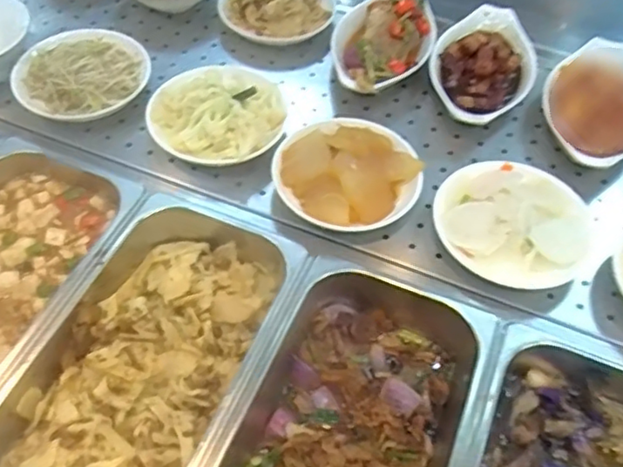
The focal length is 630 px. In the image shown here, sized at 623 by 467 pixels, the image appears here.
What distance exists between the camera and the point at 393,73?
28.05 inches

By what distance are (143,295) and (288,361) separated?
0.153 metres

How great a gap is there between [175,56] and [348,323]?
1.305ft

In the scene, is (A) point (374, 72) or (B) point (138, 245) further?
(A) point (374, 72)

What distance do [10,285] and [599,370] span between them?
53.1cm

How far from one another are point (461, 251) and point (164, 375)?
28.7 centimetres

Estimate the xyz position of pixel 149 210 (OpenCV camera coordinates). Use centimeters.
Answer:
(-15.8, -2.3, 60.6)

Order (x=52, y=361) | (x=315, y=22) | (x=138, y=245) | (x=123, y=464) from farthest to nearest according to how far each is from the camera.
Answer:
(x=315, y=22), (x=138, y=245), (x=52, y=361), (x=123, y=464)

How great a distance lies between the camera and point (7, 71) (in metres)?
0.700

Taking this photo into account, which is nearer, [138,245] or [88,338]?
[88,338]

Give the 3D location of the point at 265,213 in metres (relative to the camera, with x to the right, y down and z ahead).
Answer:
(-0.047, -0.020, 0.640)

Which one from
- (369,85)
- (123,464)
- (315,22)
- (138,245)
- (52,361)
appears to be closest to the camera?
(123,464)

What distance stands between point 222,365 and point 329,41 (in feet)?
1.311

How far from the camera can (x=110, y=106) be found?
66.5cm

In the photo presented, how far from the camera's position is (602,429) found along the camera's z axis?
20.88 inches

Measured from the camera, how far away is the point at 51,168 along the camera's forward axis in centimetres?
66.1

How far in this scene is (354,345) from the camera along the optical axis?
1.892ft

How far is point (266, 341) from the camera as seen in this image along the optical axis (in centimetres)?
52.6

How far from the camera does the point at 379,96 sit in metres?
0.710

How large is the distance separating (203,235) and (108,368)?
16.6cm

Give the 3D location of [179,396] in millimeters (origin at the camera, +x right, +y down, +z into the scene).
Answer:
(-112, 140, 532)

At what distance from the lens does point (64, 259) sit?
1.954 ft

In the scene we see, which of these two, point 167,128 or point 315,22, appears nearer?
point 167,128
